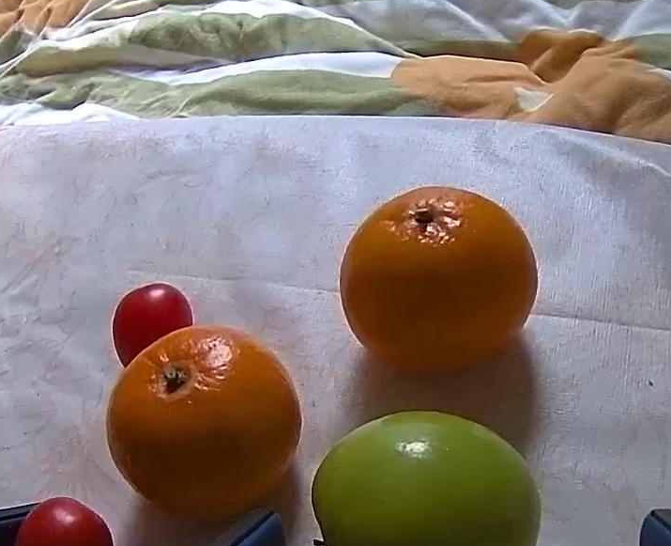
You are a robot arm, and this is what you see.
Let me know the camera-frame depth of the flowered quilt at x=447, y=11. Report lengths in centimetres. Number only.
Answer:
74
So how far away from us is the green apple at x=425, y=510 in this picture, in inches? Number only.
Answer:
6
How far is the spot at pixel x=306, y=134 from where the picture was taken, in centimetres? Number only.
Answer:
34
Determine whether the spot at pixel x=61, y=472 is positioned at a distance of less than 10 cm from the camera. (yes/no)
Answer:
No
